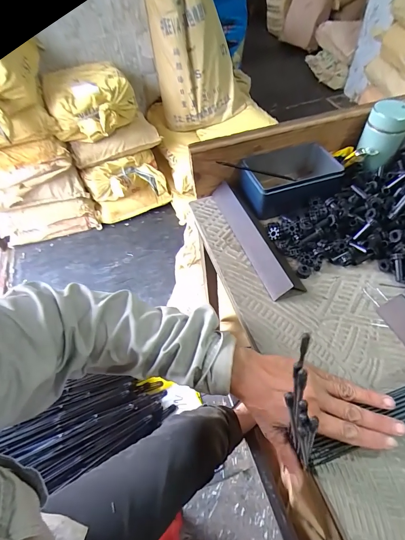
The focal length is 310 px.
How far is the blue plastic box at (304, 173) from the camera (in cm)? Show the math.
Endpoints: (242, 192), (344, 167)
Actual size: about 17.4 cm
Size in the image = sqrt((344 - 242)^2 + (192 - 167)^2) = 105 px
Depth = focal length * actual size / size in the image = 310 * 17.4 / 105 = 51.4 cm
